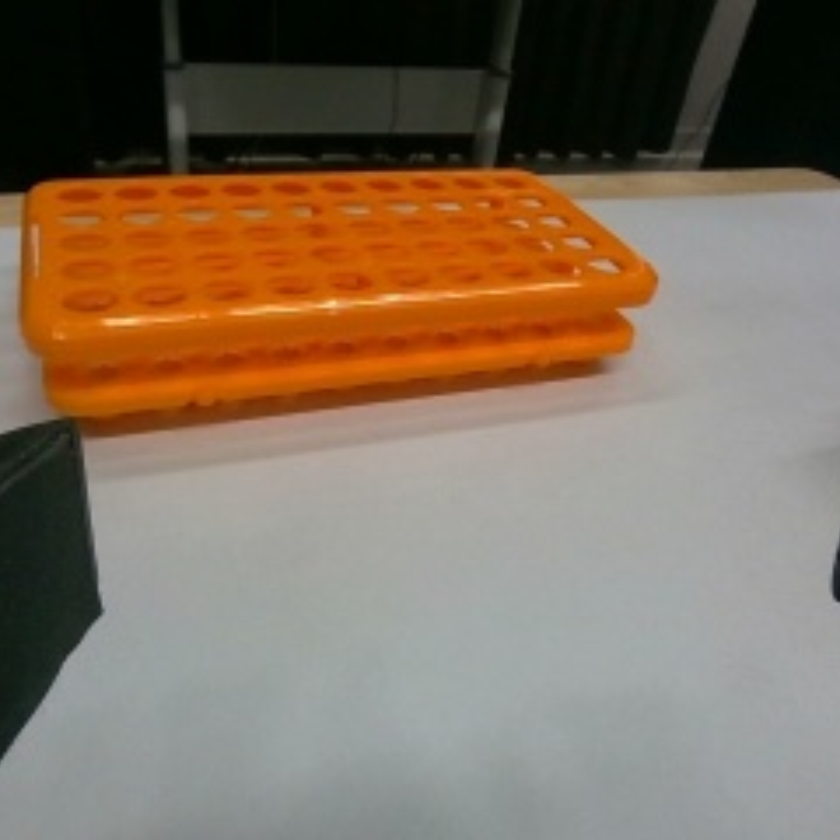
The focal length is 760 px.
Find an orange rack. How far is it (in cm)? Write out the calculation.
Pixel: (225, 288)
Endpoints: (21, 300), (651, 275)
Apparent span = sqrt((651 - 21)^2 + (300 - 275)^2) = 630 px
Physical span: about 23.9 cm
Depth = focal length * physical span / apparent span = 760 * 23.9 / 630 = 28.8 cm
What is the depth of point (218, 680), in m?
0.199
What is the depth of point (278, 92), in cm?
170.4
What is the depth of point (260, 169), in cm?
214.2
